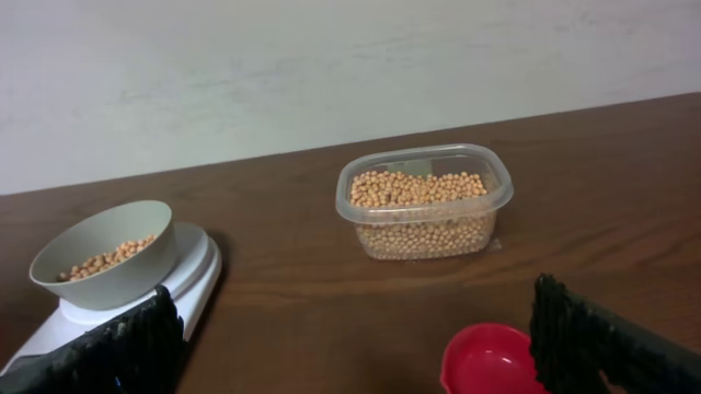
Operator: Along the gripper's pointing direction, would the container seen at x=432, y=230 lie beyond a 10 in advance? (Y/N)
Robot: N
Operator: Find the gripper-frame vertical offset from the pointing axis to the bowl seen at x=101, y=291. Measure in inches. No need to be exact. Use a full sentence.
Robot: The up/down move of the end effector in its own frame that lines it up with the bowl seen at x=101, y=291 is 5 in down.
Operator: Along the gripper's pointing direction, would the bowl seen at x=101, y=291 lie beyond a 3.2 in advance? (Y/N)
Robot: Y
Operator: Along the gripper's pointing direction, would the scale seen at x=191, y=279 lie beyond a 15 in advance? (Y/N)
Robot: N
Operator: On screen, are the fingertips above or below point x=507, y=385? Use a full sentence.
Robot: The fingertips appear above point x=507, y=385 in the picture.
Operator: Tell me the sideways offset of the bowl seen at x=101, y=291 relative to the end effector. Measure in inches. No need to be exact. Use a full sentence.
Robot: The left/right gap between the gripper fingers and the bowl seen at x=101, y=291 measures 8 in left.
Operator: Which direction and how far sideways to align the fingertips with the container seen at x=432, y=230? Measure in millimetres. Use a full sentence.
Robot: The lateral move that lines the hand up with the container seen at x=432, y=230 is 75 mm right.
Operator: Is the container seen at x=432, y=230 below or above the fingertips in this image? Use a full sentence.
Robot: The container seen at x=432, y=230 appears above the fingertips in the image.
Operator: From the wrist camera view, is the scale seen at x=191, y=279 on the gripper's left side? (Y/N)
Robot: Y
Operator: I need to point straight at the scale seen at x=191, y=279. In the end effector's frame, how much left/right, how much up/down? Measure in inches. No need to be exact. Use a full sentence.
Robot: The alignment correction needed for the scale seen at x=191, y=279 in the gripper's frame is 6 in left and 6 in down.
